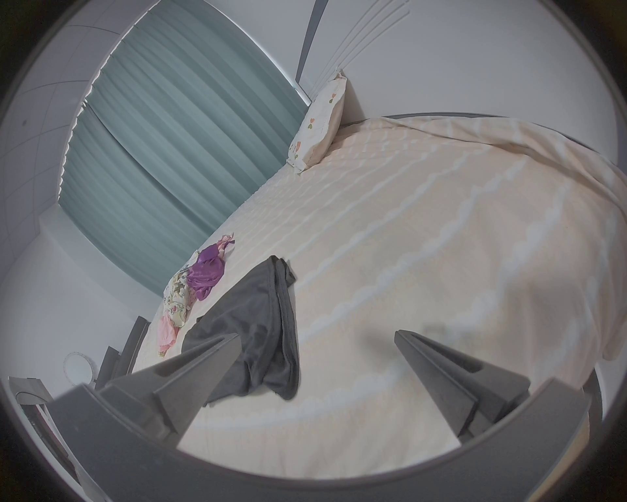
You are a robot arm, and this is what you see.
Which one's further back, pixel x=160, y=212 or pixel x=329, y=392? pixel x=160, y=212
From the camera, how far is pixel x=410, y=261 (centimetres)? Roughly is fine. 16
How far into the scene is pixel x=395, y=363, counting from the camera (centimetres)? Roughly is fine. 11
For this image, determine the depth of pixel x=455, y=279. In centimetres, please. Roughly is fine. 12
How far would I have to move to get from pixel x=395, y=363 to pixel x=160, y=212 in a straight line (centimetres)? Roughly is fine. 225
